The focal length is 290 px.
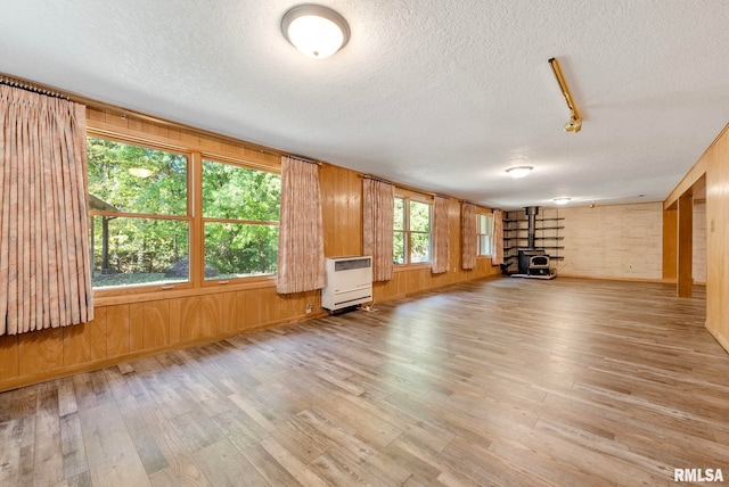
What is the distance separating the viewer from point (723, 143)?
119 inches

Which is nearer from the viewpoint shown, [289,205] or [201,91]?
[201,91]

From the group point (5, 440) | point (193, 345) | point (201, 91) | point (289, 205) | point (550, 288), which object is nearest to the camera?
point (5, 440)

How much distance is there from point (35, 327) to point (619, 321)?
642 centimetres

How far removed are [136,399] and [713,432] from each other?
3.68 meters

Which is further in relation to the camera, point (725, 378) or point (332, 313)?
point (332, 313)

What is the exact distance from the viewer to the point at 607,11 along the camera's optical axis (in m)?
1.47

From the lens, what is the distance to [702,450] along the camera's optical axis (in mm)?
1551

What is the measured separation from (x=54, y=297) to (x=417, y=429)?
2905 millimetres

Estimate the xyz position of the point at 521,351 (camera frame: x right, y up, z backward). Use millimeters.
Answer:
(1616, -1111, -3002)

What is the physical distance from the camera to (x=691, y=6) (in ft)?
4.67

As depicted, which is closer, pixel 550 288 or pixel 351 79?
pixel 351 79

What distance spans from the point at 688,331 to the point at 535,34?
14.0 feet

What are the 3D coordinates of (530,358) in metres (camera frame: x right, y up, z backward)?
(1.59, -1.11, -2.80)

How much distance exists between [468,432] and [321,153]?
3464 mm

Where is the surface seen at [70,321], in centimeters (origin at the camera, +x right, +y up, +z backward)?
(-239, -63, -236)

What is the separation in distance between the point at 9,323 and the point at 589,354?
494cm

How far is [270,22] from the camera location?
1.59 meters

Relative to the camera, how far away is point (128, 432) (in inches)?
68.1

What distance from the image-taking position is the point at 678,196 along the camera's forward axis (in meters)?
5.73

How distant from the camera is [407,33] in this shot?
165 cm

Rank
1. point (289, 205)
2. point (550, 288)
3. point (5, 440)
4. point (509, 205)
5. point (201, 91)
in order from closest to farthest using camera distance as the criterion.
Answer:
point (5, 440) → point (201, 91) → point (289, 205) → point (550, 288) → point (509, 205)

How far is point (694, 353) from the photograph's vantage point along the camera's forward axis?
2.89m
